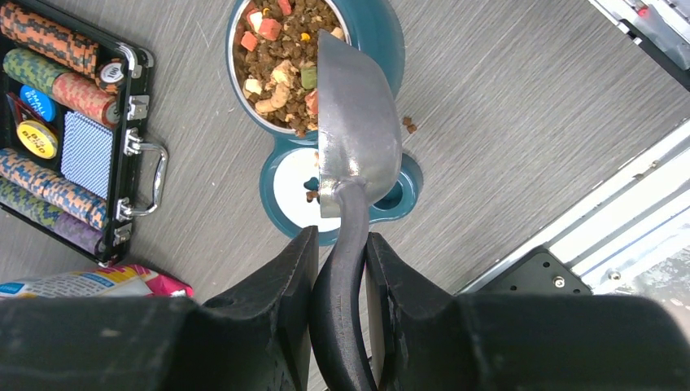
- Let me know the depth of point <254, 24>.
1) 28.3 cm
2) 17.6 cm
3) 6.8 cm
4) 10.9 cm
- 1
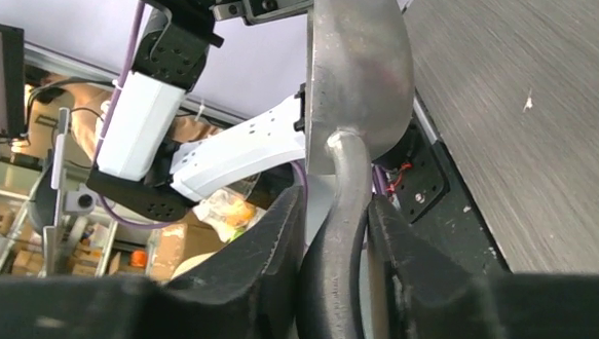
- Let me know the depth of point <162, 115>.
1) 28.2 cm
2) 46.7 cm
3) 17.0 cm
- 2
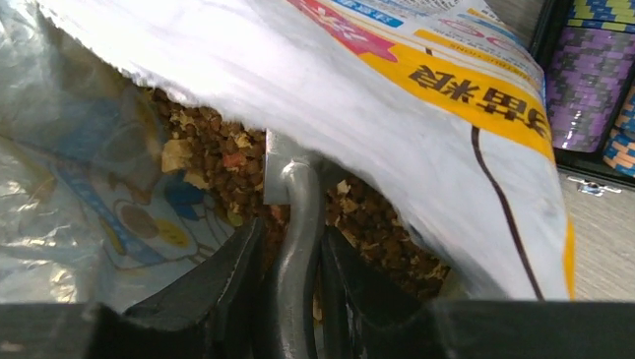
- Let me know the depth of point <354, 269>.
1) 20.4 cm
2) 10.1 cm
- 2
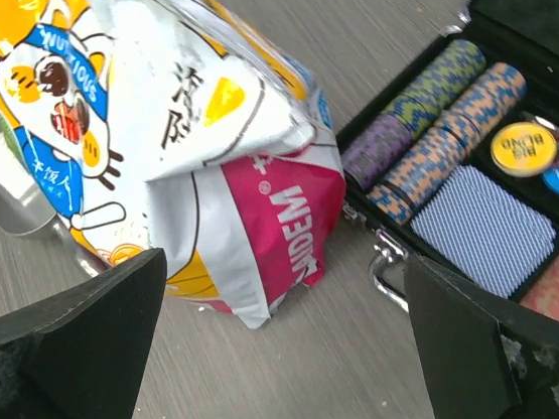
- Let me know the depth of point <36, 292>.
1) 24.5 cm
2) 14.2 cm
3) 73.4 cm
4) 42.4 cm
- 4
